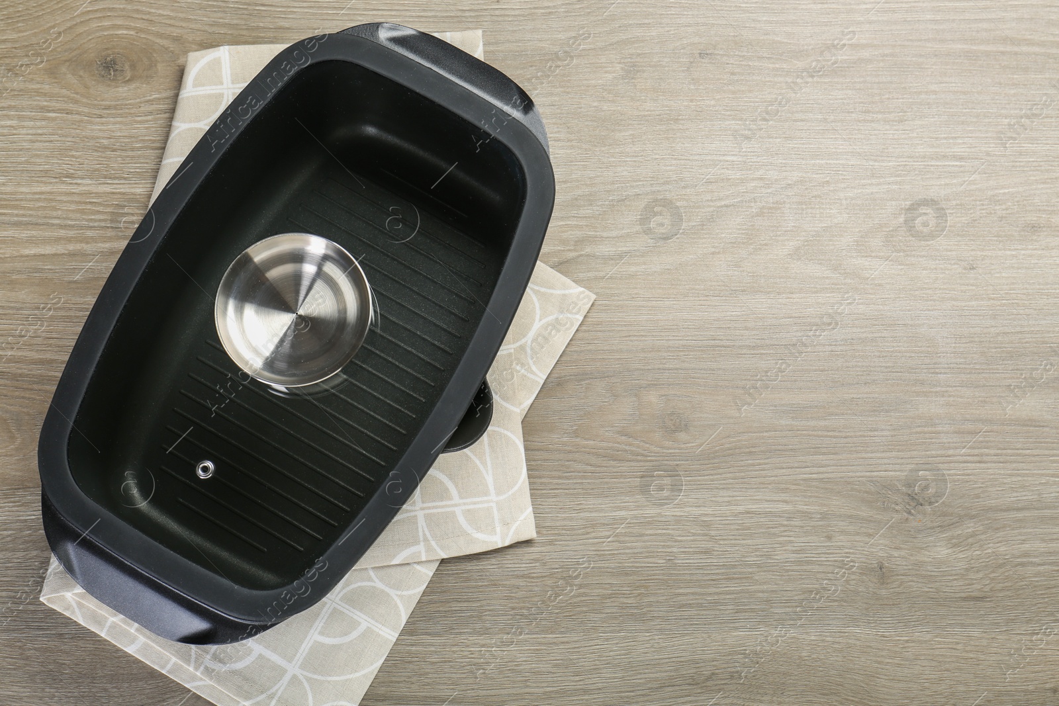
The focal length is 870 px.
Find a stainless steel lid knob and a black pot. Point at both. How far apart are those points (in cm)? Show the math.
Stainless steel lid knob: pixel (292, 309), depth ~ 54.1 cm
Black pot: pixel (267, 448), depth ~ 53.2 cm
Offset in the image plane ~ 8.6 cm
Depth offset = 54.1 - 53.2 = 0.9 cm
Total distance = sqrt(offset in the image plane**2 + depth offset**2) = sqrt(8.6**2 + 0.9**2) = 8.6 cm
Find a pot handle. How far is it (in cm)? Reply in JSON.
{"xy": [458, 69], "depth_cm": 50.6}
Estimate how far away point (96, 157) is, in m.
0.61
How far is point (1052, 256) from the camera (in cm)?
66.5
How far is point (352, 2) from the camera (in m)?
0.64
